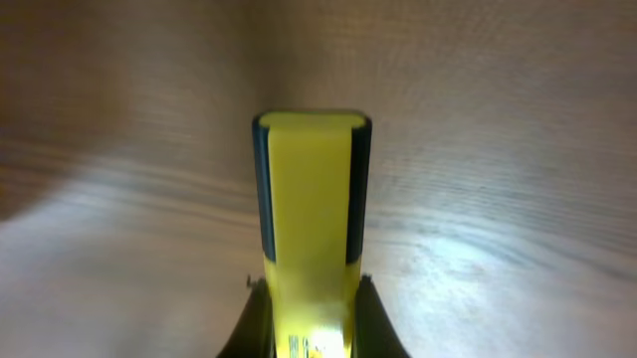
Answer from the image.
<question>How far is it from the surface at (446, 208) over to the surface at (133, 152) (millimeters)?</question>
<answer>I'd say 157 millimetres.</answer>
<question>Can you tell how far the surface at (499, 120) is from the camera (millimeters)?</question>
<answer>About 134 millimetres.</answer>
<question>In this picture, how far from the camera is the surface at (18, 117) (millimeters)?</question>
<answer>Estimated at 163 millimetres.</answer>
<question>Identify whichever of the surface at (22, 65) and the surface at (508, 46) lies farther from the camera.</question>
<answer>Farther: the surface at (22, 65)</answer>
<question>What's the distance to the surface at (429, 165) from the camera position (millimeters)?</question>
<answer>146 millimetres.</answer>
<question>Tell me the distance from the viewpoint to the surface at (446, 208). I need it in millimeters.</question>
<answer>About 154 millimetres from the camera.</answer>
